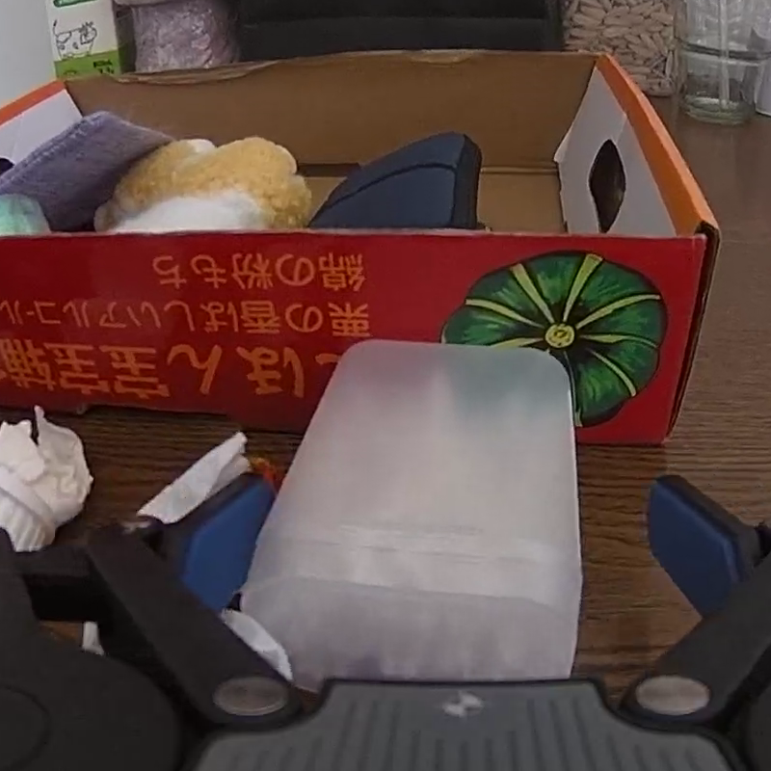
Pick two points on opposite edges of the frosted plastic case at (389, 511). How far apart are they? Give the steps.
Physical size ≈ 5.5 cm
Endpoints: (269, 514), (578, 507)
Size in the image = √((578 - 269)² + (514 - 507)²) = 309 px
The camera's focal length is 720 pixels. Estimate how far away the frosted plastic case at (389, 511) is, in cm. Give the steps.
Distance from the camera = focal length × physical size / size in the image = 720 × 5.5 / 309 = 12.8 cm
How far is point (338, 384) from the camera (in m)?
0.17
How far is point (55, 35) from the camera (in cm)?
58.1
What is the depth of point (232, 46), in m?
0.61
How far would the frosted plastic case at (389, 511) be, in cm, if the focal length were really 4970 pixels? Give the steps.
Distance from the camera = focal length × physical size / size in the image = 4970 × 5.5 / 309 = 88.5 cm
